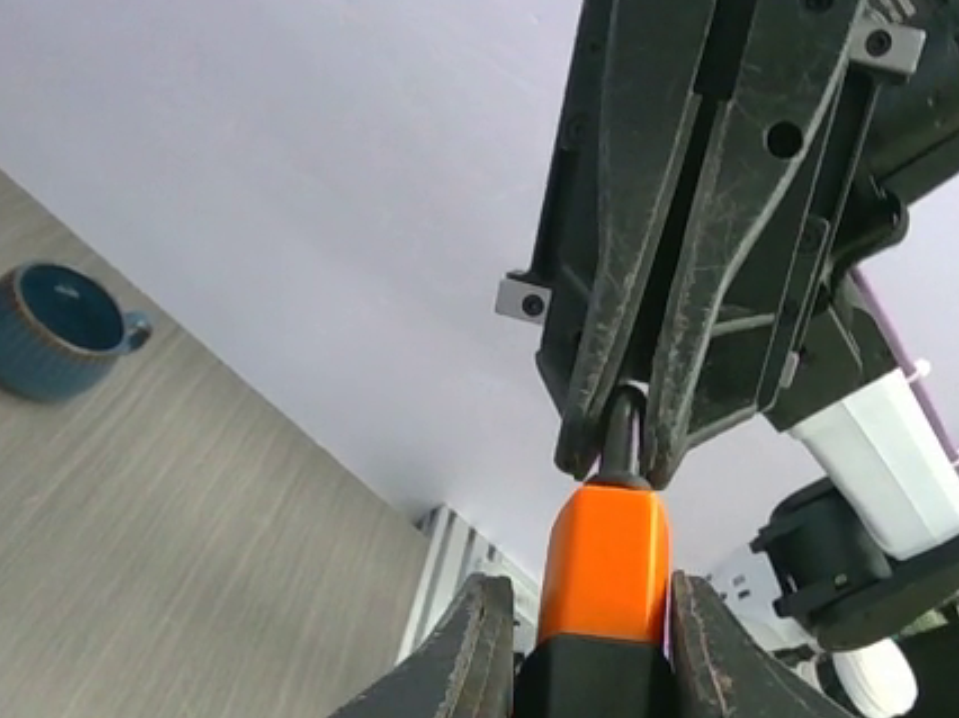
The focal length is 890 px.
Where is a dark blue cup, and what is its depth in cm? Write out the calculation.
Pixel: (48, 327)
Edge pixels: (16, 392), (91, 280)
Size in pixels = sqrt((91 - 16)^2 + (392 - 280)^2) = 135 px
Physical size: about 9.2 cm
Depth = focal length * physical size / size in pixels = 890 * 9.2 / 135 = 60.7 cm
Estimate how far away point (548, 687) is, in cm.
12.4
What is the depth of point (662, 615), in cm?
13.7
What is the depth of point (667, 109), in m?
0.182
